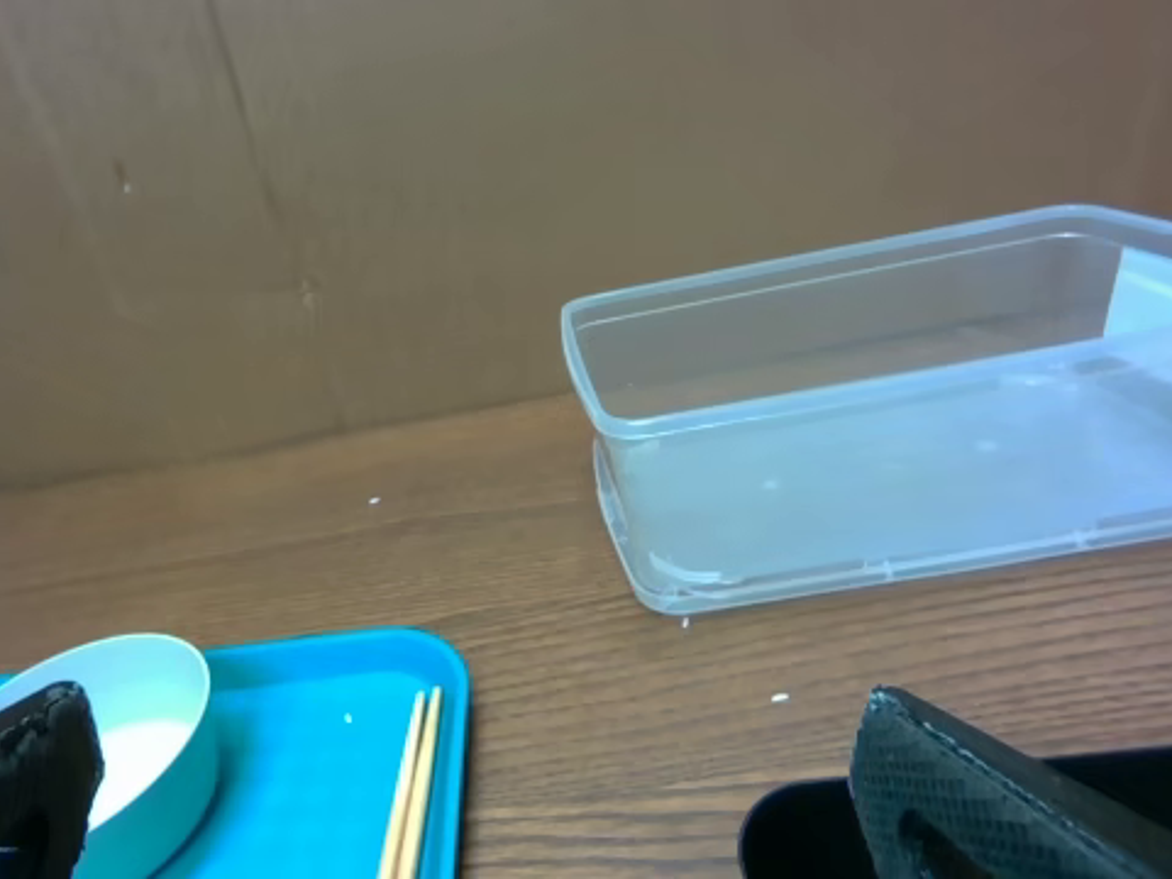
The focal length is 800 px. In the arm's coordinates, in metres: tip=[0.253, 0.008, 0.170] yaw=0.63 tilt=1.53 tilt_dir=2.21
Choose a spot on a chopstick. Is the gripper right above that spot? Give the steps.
Chopstick: at (411, 802)
Where the gripper would land: below the image
Offset right in the image ≈ -0.062 m
Offset up in the image ≈ 0.137 m
Image right, in the arm's axes = (cos(yaw), sin(yaw)) = (cos(0.63), sin(0.63)) = (0.808, 0.589)
Image up, in the arm's axes = (-sin(yaw), cos(yaw)) = (-0.589, 0.808)
Move = offset right × image right + offset up × image up = -0.062 × (0.808, 0.589) + 0.137 × (-0.589, 0.808) = (-0.131, 0.074) m
New position = tip + move = (0.253, 0.008) + (-0.131, 0.074) = (0.122, 0.082) m
Distance to move = √((-0.131)² + 0.074²) = 0.150 m
Lined up (within 0.02 m)? 0.150 ≥ 0.02, so no
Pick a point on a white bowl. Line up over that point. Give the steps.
White bowl: at (140, 672)
Where the gripper would land: below the image
Offset right in the image ≈ -0.189 m
Offset up in the image ≈ 0.204 m
Image right, in the arm's axes = (cos(yaw), sin(yaw)) = (cos(0.63), sin(0.63)) = (0.808, 0.589)
Image up, in the arm's axes = (-sin(yaw), cos(yaw)) = (-0.589, 0.808)
Move = offset right × image right + offset up × image up = -0.189 × (0.808, 0.589) + 0.204 × (-0.589, 0.808) = (-0.273, 0.054) m
New position = tip + move = (0.253, 0.008) + (-0.273, 0.054) = (-0.020, 0.062) m
Distance to move = √((-0.273)² + 0.054²) = 0.278 m
Lined up already (within 0.02 m)? 0.278 ≥ 0.02, so no
